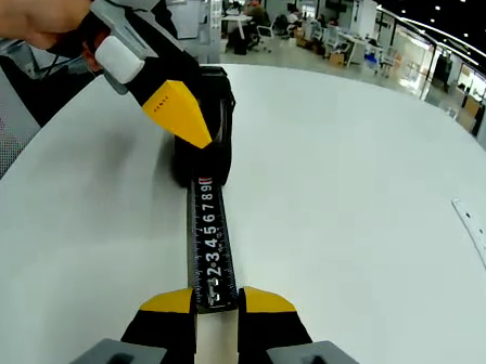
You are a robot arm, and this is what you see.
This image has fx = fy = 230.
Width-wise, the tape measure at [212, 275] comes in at 2.3 centimeters.
